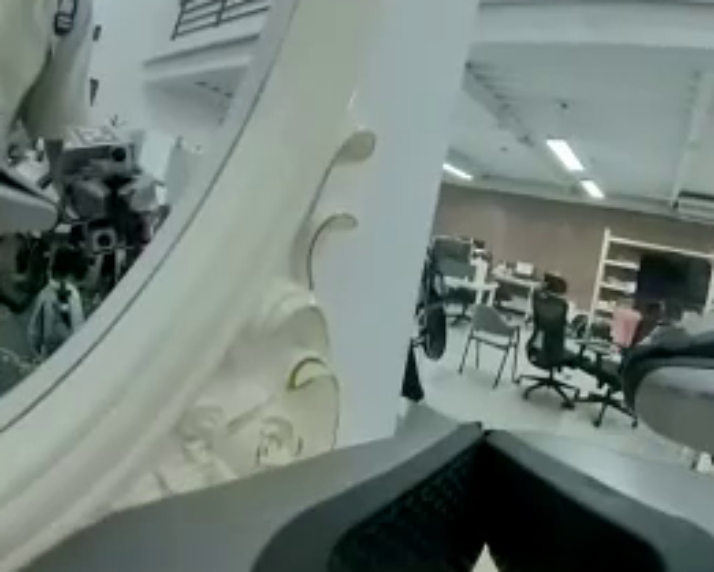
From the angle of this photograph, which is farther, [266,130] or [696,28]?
[696,28]

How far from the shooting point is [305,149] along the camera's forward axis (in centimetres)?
26.2

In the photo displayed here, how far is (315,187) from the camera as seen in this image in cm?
27.5

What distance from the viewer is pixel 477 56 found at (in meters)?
2.635

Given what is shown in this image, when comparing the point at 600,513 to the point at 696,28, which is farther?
the point at 696,28

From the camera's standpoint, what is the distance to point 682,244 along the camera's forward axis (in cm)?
388.6

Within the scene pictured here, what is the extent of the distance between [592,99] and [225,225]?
11.735 feet

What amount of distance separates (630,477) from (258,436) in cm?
24.9

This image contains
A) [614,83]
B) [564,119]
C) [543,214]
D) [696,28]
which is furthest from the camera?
[543,214]

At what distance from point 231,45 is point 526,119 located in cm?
319.1

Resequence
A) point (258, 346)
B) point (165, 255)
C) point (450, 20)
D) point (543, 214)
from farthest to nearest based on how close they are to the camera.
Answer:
point (543, 214) > point (450, 20) > point (258, 346) > point (165, 255)

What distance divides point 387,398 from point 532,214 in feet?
16.272

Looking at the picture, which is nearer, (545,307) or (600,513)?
(600,513)

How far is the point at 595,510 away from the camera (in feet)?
0.206

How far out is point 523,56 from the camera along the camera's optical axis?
7.858 ft

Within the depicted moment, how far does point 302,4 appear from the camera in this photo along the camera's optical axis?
247mm

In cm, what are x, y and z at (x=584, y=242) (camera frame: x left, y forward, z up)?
(-276.4, 452.3, 48.8)

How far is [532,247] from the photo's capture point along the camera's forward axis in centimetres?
484.9

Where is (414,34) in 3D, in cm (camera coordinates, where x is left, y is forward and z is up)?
(-4.3, 34.1, 23.4)

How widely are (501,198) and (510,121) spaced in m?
1.400

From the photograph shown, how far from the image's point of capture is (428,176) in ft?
1.512

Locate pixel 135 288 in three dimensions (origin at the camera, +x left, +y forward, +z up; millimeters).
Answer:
(127, 240, -4)

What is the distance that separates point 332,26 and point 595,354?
3.814 meters
